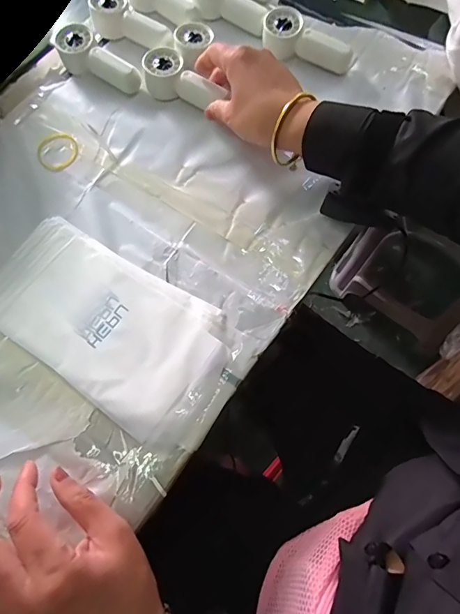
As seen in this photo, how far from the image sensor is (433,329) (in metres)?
0.982

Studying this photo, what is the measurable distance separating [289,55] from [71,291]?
1.260 feet

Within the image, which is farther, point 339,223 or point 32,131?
point 32,131

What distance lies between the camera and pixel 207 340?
369 mm

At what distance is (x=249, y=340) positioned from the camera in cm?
37.6

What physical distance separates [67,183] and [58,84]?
0.491 feet

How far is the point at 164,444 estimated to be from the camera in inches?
13.61

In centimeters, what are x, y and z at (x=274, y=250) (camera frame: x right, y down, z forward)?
(4.5, -5.8, 41.5)

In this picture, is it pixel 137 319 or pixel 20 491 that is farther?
pixel 137 319

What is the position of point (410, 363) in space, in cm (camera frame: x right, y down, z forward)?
(48.4, 15.1, 109.3)

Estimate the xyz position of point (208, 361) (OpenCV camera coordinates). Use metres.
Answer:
(-0.019, 0.048, 0.362)

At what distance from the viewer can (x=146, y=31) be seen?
0.496m

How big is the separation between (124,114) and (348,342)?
417 millimetres

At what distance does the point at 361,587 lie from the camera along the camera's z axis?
29.2 cm

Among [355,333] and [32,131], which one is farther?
[355,333]

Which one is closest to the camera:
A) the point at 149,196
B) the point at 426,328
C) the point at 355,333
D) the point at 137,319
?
the point at 137,319

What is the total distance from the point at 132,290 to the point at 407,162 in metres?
0.261

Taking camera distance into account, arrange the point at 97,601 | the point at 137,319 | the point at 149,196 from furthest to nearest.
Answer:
the point at 149,196 > the point at 137,319 > the point at 97,601

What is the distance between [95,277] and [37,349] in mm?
86

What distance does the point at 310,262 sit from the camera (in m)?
0.408

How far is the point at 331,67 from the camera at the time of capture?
48.9 centimetres

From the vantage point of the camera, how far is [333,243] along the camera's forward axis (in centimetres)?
41.3

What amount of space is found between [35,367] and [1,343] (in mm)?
42
